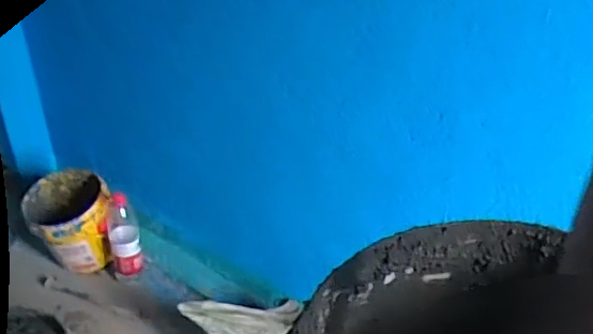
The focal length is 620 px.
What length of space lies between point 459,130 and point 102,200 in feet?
3.320

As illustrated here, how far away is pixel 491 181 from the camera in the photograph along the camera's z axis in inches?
51.16

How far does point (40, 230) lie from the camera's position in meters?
1.692

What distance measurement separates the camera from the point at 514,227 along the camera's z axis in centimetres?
45.2

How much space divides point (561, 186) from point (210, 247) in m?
0.954

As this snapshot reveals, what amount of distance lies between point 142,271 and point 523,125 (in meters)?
1.219

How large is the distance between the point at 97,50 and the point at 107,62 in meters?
0.038

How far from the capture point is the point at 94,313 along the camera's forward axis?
1726 millimetres

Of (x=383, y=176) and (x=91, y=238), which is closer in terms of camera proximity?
(x=383, y=176)

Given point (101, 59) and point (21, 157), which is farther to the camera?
point (21, 157)

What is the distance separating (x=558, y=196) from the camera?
1332 millimetres

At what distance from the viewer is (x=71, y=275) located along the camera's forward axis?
1820 millimetres

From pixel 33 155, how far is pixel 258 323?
106.3cm

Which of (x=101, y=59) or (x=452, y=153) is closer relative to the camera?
(x=452, y=153)

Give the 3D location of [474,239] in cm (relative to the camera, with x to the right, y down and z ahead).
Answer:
(13.1, 5.3, 45.7)

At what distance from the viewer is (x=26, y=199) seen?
1.778 metres

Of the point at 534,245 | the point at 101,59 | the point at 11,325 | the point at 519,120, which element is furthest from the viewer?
the point at 101,59

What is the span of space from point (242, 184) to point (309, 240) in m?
0.237

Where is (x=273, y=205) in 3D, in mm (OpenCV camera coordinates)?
(-59, 97, 1592)

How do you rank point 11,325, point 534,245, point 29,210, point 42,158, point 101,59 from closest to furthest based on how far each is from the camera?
point 534,245, point 11,325, point 101,59, point 29,210, point 42,158

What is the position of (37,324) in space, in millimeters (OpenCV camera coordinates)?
(-541, 330, 1301)

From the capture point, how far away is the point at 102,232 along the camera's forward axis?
5.641 feet

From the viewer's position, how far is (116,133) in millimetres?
1812
